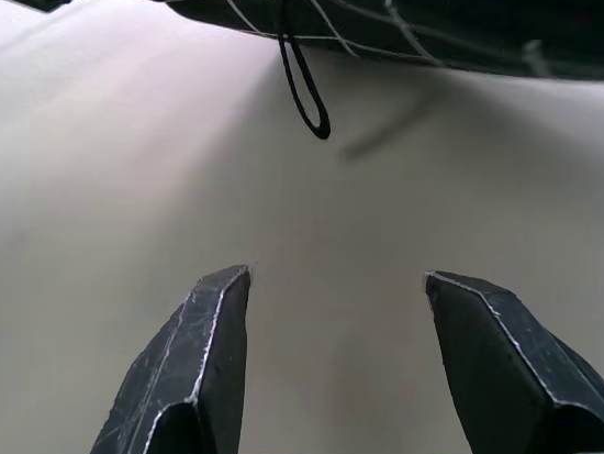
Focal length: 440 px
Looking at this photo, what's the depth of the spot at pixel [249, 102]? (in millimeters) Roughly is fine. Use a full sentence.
From the lens, the spot at pixel [249, 102] is about 221mm away.
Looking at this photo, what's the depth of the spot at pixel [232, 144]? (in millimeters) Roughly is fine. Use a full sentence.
From the lens, the spot at pixel [232, 144] is about 207mm away.
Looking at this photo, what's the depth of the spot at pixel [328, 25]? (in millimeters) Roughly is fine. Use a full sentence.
From the lens, the spot at pixel [328, 25] is about 169mm away.
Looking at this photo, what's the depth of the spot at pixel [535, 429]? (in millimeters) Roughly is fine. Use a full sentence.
From the lens, the spot at pixel [535, 429] is about 60mm away.
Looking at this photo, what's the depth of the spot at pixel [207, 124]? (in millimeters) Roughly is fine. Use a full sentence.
From the lens, the spot at pixel [207, 124] is about 218mm away.
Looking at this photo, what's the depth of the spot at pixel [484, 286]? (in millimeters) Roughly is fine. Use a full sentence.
From the lens, the spot at pixel [484, 286] is about 80mm away.
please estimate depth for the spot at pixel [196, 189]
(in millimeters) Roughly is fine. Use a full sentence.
From the viewpoint of this photo, the spot at pixel [196, 189] is 194mm away.
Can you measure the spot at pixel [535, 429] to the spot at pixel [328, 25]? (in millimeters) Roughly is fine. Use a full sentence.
The distance separating the spot at pixel [535, 429] and the spot at pixel [328, 25] is roughly 154mm.
